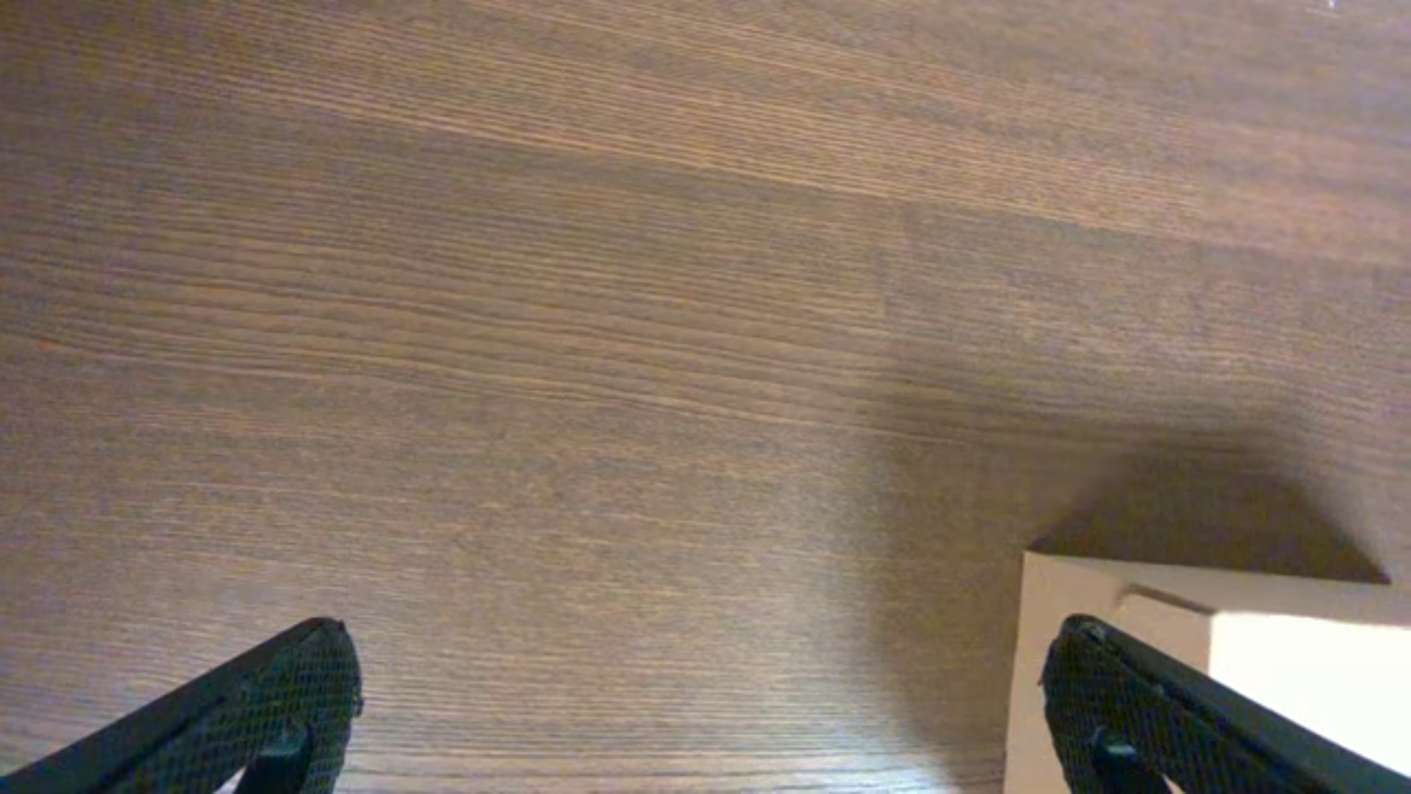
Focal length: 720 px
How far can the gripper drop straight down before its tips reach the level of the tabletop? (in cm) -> 20.2 centimetres
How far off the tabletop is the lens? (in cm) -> 29.8 centimetres
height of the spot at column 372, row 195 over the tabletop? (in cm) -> 0.0 centimetres
